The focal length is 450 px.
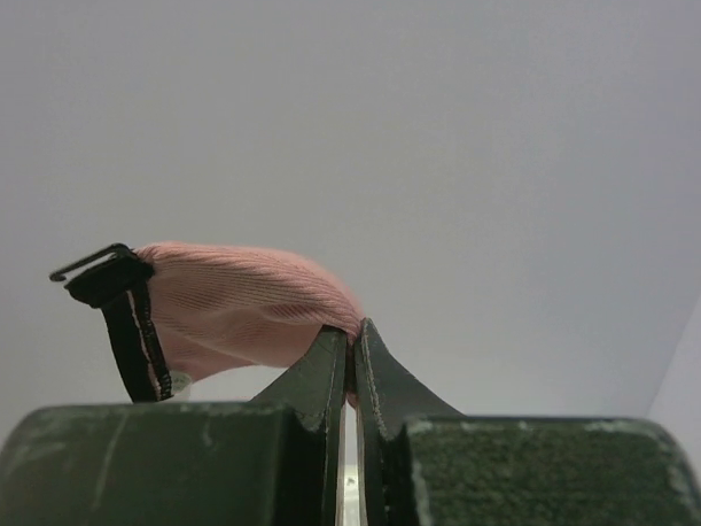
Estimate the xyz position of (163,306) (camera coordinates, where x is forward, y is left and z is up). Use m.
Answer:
(0.147, 0.061, -0.014)

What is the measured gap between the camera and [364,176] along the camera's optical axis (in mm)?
454

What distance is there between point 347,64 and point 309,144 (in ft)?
0.259

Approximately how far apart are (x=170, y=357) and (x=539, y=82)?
41.0cm

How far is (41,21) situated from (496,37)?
1.284 feet

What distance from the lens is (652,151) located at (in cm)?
45.6

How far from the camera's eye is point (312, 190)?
0.458 meters

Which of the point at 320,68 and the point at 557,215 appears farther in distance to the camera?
the point at 557,215

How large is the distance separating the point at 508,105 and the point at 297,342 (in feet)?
1.214

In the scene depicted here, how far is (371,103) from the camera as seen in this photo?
423mm

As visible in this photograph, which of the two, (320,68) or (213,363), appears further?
(320,68)

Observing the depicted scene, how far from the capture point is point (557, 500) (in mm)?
30

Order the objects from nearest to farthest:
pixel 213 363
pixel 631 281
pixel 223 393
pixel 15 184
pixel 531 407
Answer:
pixel 213 363 < pixel 15 184 < pixel 631 281 < pixel 223 393 < pixel 531 407

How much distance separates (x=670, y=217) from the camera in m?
0.491

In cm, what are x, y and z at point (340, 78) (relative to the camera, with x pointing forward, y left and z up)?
(41.2, 0.9, 16.7)

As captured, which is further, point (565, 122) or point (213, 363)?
point (565, 122)

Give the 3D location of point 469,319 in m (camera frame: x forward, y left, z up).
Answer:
(0.548, -0.146, -0.069)

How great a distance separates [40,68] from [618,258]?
617mm

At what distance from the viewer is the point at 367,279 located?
0.513 m

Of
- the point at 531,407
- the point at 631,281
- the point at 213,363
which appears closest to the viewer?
the point at 213,363

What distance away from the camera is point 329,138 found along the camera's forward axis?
1.427 feet

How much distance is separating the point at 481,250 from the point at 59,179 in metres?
0.441

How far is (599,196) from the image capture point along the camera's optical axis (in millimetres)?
476
